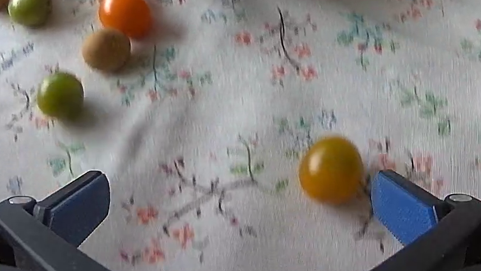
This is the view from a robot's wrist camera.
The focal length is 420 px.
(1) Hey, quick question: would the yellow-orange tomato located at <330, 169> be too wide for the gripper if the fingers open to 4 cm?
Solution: Nope.
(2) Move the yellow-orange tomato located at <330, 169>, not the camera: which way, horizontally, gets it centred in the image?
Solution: Left.
